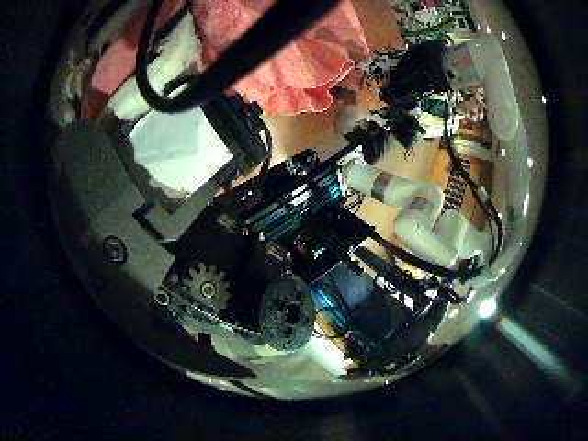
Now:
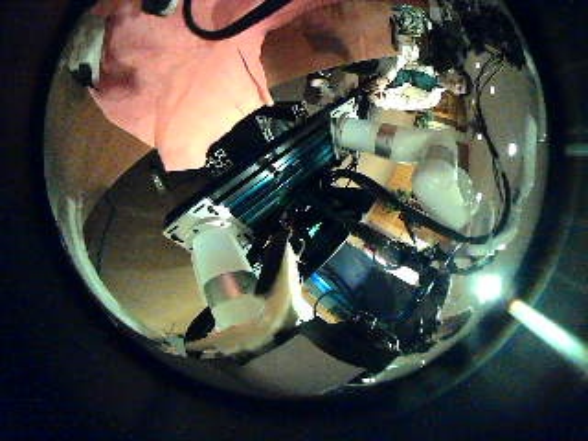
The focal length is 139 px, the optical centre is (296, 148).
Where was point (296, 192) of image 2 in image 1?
[309, 220]
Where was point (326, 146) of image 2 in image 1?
[335, 186]
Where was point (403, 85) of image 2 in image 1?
[421, 114]
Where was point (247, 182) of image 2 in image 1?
[268, 215]
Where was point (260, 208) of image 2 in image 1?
[278, 232]
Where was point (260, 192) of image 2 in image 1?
[278, 221]
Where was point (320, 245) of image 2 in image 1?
[320, 264]
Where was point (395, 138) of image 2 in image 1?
[389, 186]
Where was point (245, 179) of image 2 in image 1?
[267, 213]
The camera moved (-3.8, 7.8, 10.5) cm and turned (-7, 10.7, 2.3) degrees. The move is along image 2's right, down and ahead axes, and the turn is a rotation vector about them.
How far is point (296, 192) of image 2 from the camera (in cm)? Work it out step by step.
In image 1: (309, 220)
Lens distortion: small
Corrected for the turn = (309, 220) rotated by (7, -10.7, -2.3) degrees = (285, 199)
Disparity in x = 285 - 296 = -11 px
Pixels from centre = 285 - 296 = -11 px
Depth = (focal length × move right - pixels from centre × move ahead) / disparity = (139 × (-3.8) - (-11) × 10.5) / (-11) = (-528.2 - (-115.5)) / (-11) = -412.7 / (-11) = 37.5 cm
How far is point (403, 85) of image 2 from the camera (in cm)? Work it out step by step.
In image 1: (421, 114)
Lens distortion: too large to triangulate
Estimated depth ≈ 82.0 cm
